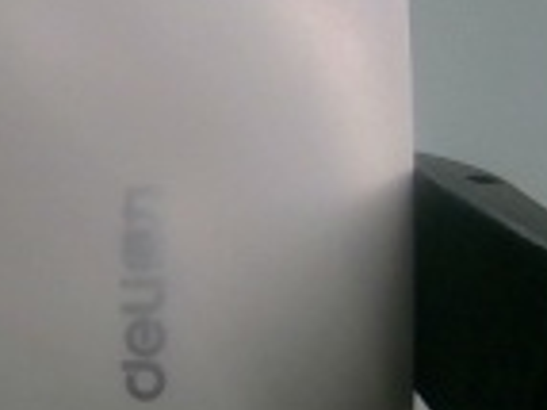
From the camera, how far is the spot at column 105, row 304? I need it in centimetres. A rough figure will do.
9 centimetres.
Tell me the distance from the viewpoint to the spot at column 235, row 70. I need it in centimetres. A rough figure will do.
9 centimetres.
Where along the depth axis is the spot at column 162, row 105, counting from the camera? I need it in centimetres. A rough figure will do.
9 centimetres.
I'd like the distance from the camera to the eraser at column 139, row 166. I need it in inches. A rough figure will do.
4 inches.
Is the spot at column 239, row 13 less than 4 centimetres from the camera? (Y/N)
N.
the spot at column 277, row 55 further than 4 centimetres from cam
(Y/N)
Y.
